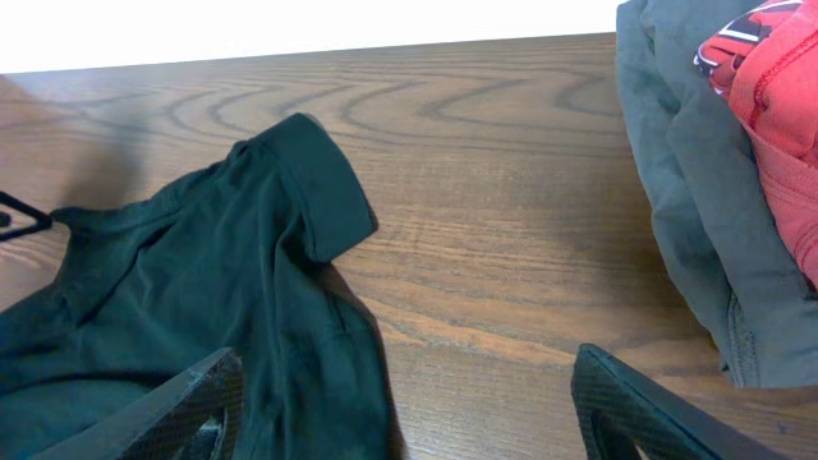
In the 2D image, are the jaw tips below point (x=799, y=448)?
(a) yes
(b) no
(b) no
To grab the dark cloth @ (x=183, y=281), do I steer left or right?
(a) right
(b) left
(b) left
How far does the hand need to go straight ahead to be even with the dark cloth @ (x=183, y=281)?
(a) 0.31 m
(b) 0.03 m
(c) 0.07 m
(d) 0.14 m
(a) 0.31 m
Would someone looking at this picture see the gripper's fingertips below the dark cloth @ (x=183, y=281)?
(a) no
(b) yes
(b) yes
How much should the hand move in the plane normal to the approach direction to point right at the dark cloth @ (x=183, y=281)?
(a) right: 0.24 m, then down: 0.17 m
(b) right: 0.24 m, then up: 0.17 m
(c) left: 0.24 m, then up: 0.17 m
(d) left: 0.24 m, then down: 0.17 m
(d) left: 0.24 m, then down: 0.17 m
